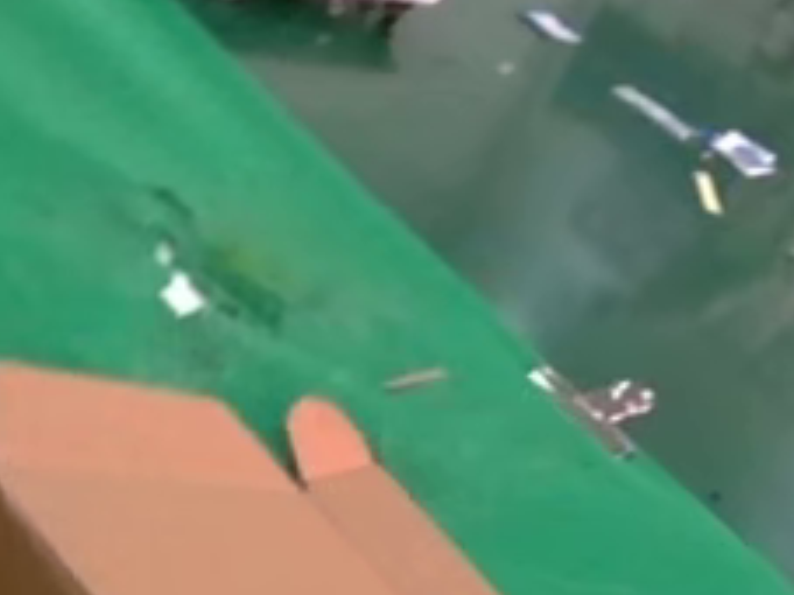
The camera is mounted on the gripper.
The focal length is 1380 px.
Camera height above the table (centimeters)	34.9
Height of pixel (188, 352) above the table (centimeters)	0.0
